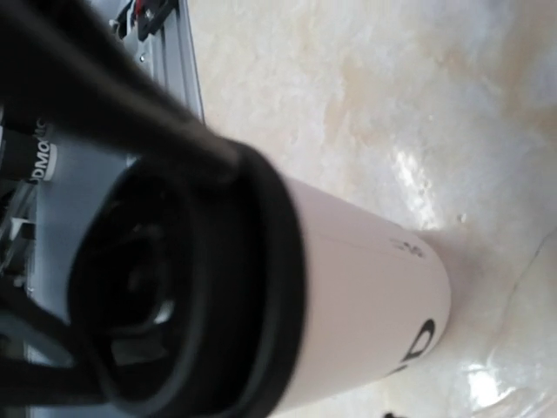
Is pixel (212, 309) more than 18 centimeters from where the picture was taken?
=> No
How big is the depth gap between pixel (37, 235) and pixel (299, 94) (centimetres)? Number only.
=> 43.9
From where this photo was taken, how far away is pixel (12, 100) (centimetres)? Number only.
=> 6.6
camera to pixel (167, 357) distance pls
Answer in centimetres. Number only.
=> 10.0
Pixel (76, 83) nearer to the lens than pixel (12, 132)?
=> Yes
